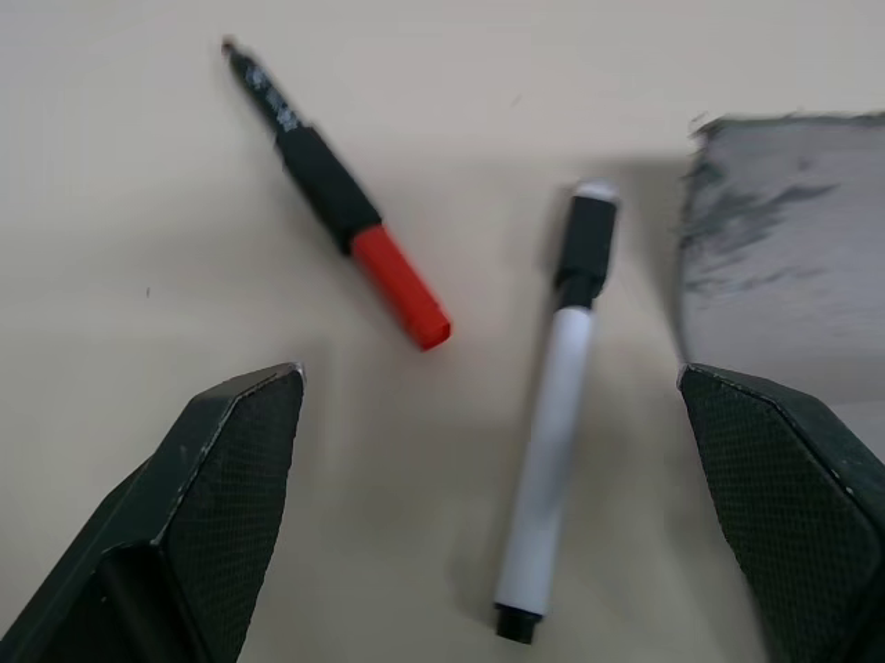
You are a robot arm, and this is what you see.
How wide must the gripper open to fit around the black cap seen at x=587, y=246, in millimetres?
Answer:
Approx. 11 mm
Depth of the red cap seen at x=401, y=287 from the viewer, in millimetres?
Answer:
Approx. 123 mm
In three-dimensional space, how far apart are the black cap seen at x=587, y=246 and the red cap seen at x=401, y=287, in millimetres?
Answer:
Approx. 45 mm
